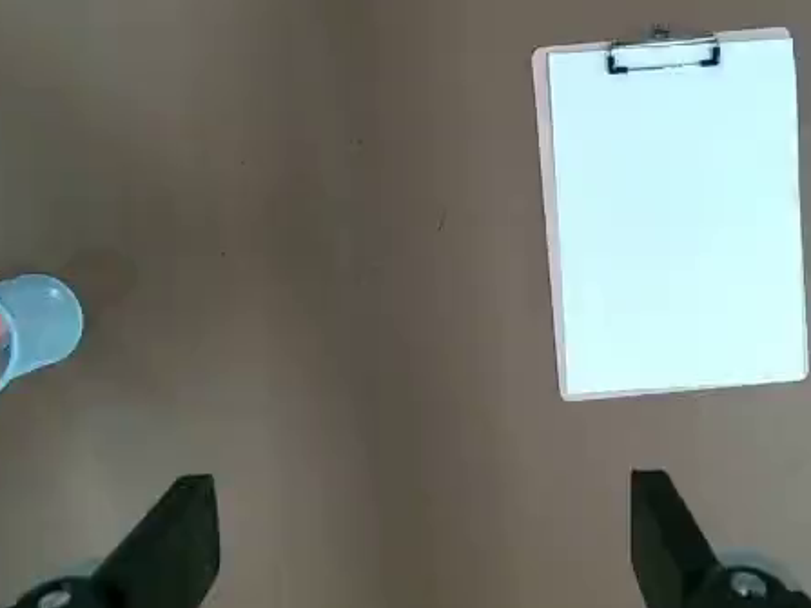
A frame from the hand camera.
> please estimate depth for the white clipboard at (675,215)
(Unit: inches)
Approx. 24.2 inches.
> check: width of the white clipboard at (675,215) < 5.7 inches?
No.
